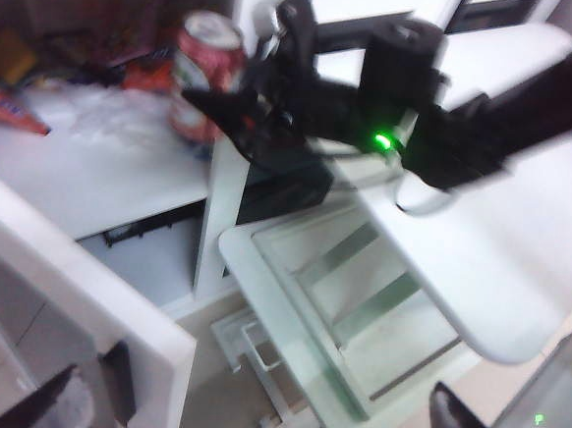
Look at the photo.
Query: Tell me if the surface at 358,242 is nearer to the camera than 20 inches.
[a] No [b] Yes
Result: [a] No
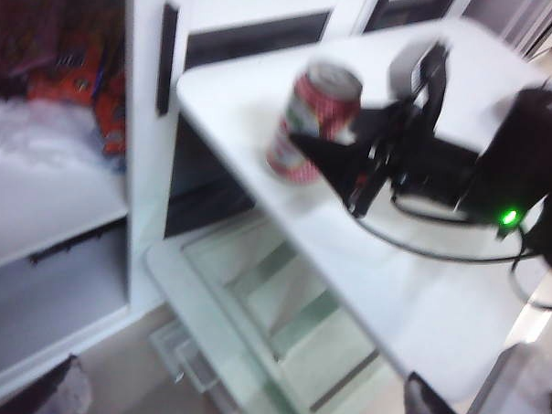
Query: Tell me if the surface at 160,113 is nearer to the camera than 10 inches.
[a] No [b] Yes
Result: [a] No
